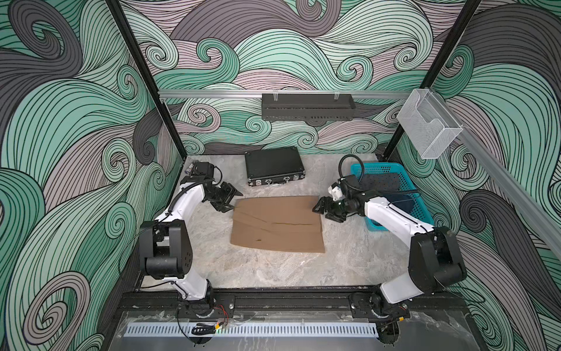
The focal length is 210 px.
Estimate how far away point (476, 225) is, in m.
0.72
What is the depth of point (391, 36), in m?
0.81
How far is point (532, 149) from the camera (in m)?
0.57
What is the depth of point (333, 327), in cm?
71.5
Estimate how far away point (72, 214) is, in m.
0.59
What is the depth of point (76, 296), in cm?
60.3
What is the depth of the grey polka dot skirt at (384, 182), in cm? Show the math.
Edge pixels: (368, 182), (400, 182)
True size ≈ 14.9 cm
Size in the image = 400 - 368 = 32 px
Distance from the camera = focal length * true size / size in the image = 210 * 14.9 / 32 = 97.8 cm
